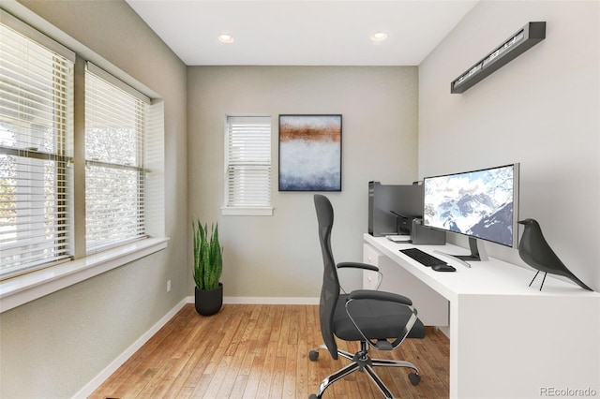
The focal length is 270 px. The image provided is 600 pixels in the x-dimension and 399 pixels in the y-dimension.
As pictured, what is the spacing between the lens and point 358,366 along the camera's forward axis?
1.67 metres

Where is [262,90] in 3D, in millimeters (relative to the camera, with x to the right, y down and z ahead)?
(-417, -1200, 2975)

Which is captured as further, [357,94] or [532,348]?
[357,94]

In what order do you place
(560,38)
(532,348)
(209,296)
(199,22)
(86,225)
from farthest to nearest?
(209,296)
(199,22)
(86,225)
(560,38)
(532,348)

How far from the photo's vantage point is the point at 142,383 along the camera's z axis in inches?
69.1

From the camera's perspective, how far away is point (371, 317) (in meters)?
1.54

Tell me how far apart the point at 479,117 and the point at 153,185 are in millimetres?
2760

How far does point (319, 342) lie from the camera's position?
7.36ft

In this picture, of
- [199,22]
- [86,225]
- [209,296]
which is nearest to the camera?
[86,225]

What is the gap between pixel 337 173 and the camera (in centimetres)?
297

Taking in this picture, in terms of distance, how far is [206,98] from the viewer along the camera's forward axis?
299 cm

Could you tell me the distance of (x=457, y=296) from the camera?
1.14 meters

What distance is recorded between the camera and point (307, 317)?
2.69m

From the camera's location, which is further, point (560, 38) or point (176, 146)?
point (176, 146)

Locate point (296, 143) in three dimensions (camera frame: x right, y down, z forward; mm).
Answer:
(-36, -613, 2977)

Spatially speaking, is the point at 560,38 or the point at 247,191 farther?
the point at 247,191

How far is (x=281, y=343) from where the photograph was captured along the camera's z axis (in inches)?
87.4

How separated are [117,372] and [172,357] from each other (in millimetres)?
340

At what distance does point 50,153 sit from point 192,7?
142 centimetres

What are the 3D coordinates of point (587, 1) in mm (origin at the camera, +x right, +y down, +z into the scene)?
(1298, -896, 1223)

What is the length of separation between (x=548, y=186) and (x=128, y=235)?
2.89 metres

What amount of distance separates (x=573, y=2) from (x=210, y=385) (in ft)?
9.41

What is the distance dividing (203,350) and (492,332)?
1.95m
